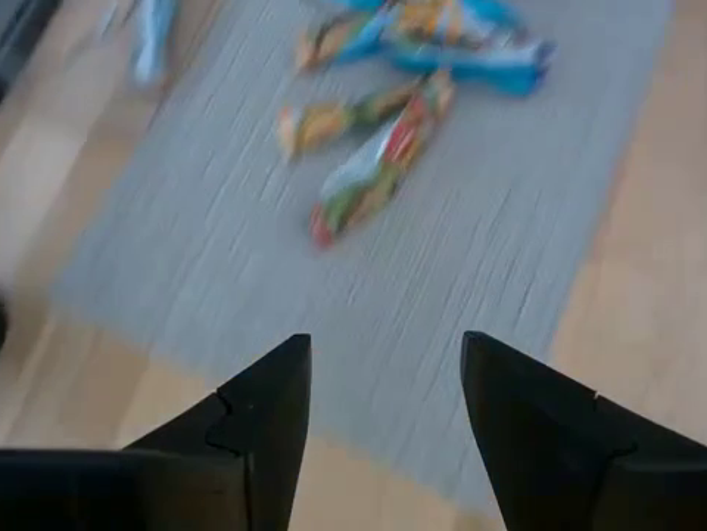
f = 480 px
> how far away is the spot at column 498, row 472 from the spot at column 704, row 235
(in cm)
Best guess: 36.8 centimetres.
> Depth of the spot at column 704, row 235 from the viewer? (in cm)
Its depth is about 35.5 centimetres.
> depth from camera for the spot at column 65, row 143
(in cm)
Somewhere near 39.7 centimetres.
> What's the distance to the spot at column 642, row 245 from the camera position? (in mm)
The camera is 354 millimetres from the spot at column 642, row 245.
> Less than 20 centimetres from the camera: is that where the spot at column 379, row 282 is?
no
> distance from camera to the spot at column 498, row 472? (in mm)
Around 72 millimetres.
